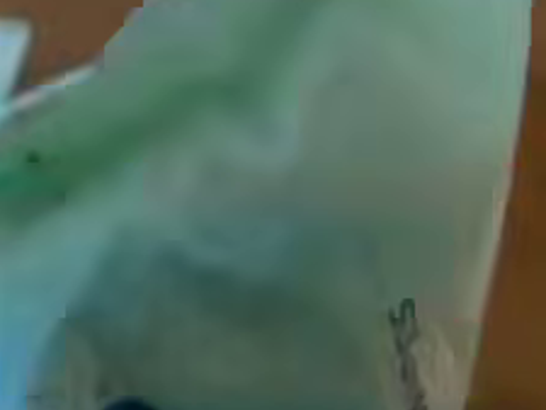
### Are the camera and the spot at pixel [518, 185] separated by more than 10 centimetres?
yes

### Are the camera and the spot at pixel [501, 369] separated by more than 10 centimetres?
yes

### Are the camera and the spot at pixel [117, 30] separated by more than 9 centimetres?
yes

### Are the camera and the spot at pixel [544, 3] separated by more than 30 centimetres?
no

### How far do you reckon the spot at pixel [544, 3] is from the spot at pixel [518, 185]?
I'd say 0.053 metres.

